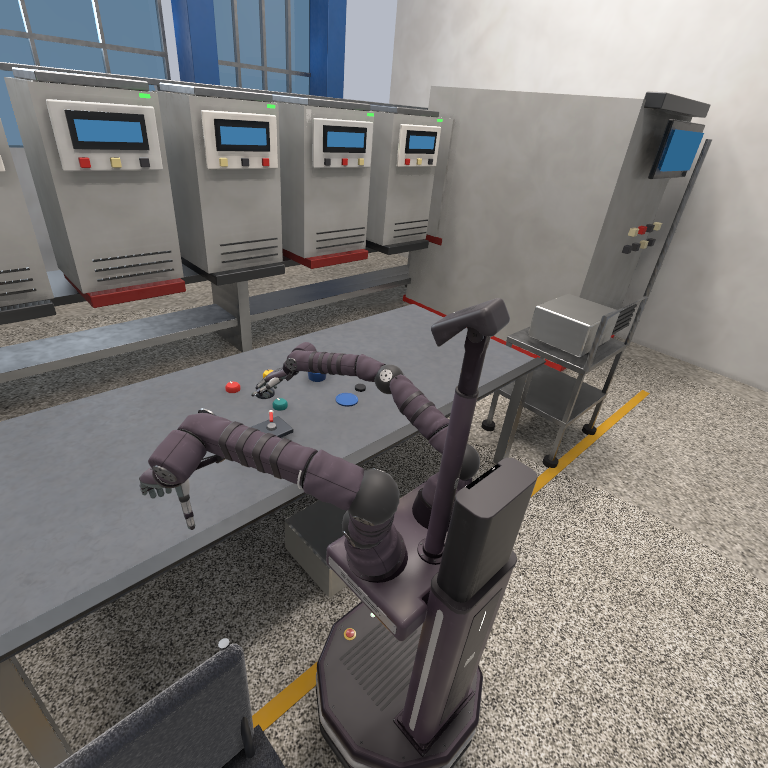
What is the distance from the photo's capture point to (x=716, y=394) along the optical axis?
4235mm

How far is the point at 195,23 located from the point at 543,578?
5406mm

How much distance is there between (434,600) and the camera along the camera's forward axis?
115.1 centimetres

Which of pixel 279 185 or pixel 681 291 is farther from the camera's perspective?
pixel 681 291

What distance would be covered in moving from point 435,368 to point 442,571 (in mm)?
1536

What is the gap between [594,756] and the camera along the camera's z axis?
5.627 ft

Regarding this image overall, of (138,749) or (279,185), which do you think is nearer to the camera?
(138,749)

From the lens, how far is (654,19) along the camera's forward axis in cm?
413.1

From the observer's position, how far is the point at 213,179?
304.6cm

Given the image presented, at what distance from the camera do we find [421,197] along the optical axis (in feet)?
14.634

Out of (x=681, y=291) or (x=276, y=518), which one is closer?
(x=276, y=518)

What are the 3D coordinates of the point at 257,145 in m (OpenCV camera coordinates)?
(-0.850, -1.602, 3.081)

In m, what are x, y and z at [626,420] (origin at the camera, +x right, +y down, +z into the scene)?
(1.966, 0.296, 3.720)

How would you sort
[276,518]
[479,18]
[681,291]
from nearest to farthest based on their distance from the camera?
[276,518] → [681,291] → [479,18]

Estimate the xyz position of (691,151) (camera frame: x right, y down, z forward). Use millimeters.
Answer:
(2503, -1893, 3735)

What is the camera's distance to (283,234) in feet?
12.909

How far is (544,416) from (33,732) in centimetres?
281.5

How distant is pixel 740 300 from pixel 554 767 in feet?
14.316

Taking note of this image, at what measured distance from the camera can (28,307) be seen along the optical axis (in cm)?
258.6

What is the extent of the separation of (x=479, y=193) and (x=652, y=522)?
125.02 inches

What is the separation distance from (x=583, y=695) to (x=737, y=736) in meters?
0.590

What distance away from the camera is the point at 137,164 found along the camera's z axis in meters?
2.664

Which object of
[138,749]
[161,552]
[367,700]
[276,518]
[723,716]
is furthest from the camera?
[276,518]
